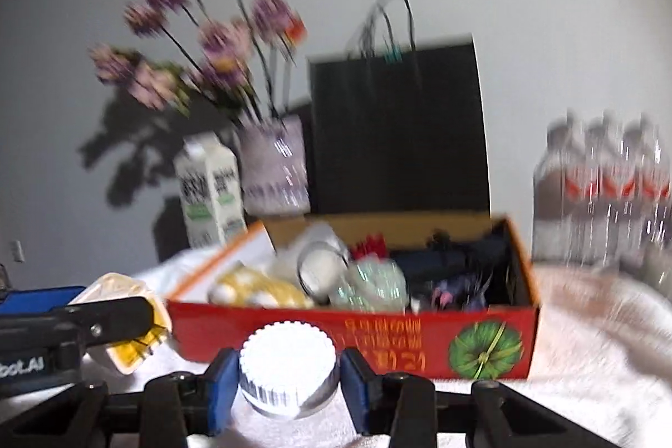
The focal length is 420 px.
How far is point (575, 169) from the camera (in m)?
0.491
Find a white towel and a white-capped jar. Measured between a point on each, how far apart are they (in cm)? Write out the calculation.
White towel: at (623, 359), depth ≈ 25.0 cm
White-capped jar: at (289, 373), depth ≈ 12.9 cm
Gap across the image ≈ 27.5 cm
Depth gap = 25.0 - 12.9 = 12.1 cm
Total distance = √(gap across the image² + depth gap²) = √(27.5² + 12.1²) = 30.0 cm
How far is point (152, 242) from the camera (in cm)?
99.2
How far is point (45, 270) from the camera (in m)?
1.321
